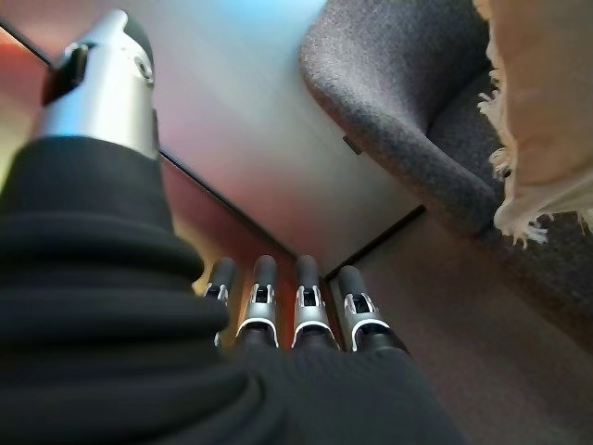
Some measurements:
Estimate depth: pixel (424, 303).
That's 82.9 cm.
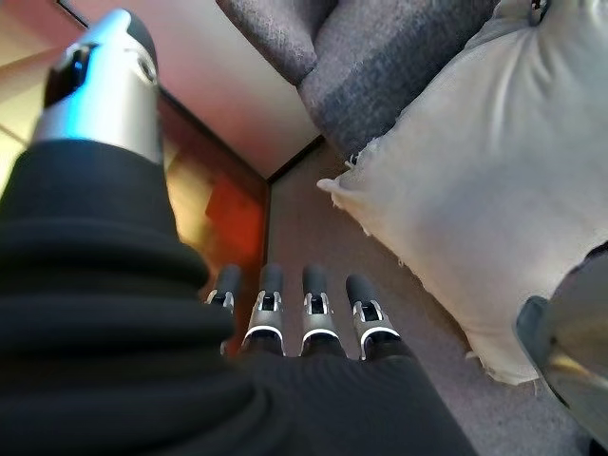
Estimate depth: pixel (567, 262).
That's 37.6 cm.
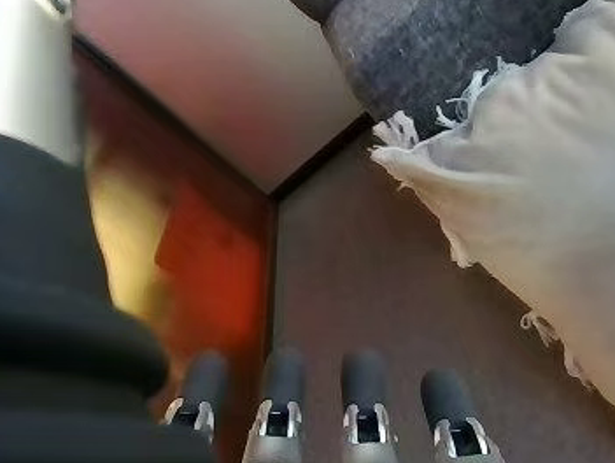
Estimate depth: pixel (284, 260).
That's 114.9 cm.
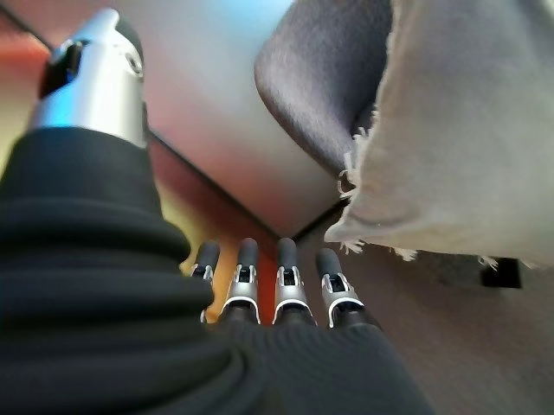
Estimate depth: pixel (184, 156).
That's 120.8 cm.
